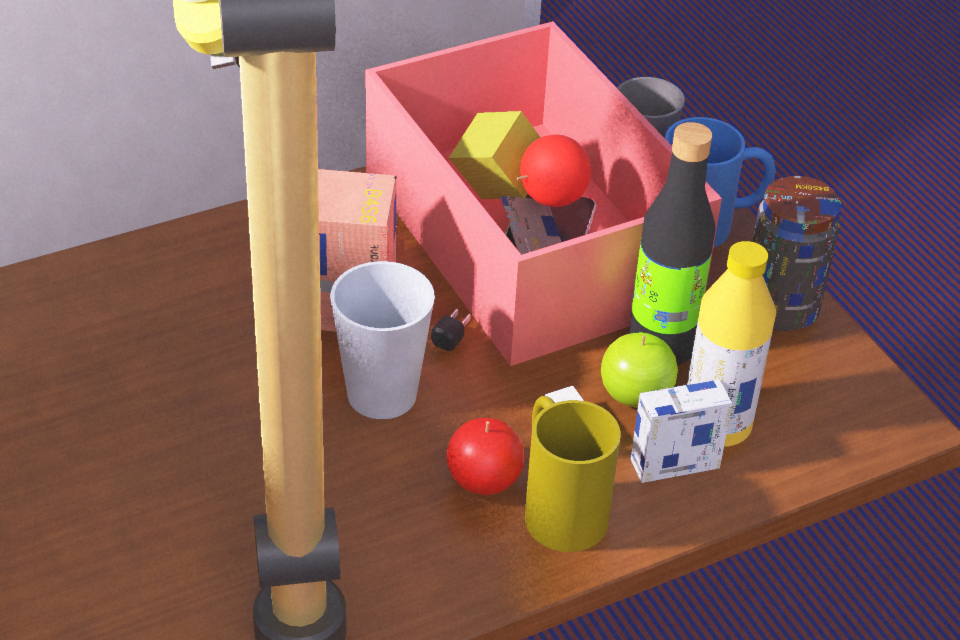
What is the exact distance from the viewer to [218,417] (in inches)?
58.41

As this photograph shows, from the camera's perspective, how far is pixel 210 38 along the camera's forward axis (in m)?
1.264

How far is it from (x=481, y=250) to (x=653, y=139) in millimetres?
200

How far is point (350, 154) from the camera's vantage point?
2076mm

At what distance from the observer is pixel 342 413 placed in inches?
58.77

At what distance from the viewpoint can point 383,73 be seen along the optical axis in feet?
5.437

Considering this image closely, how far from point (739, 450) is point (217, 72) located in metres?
0.759

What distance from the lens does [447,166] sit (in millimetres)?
1551

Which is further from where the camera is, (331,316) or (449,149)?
(449,149)

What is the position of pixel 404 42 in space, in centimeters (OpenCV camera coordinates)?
(-8.5, -31.4, 200.7)

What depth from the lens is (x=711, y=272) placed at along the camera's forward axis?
1645mm

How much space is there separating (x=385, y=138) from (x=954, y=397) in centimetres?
121.6

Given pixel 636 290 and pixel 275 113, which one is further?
pixel 636 290

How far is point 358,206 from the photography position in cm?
149.5

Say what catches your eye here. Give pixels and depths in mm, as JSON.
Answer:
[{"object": "cube", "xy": [495, 153], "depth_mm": 1603}, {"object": "plug", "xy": [448, 331], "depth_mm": 1538}]

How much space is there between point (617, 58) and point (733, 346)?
1.815 m

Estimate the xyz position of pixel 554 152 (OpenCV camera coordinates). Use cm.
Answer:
(6.6, -14.9, 158.2)

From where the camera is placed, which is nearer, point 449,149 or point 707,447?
point 707,447
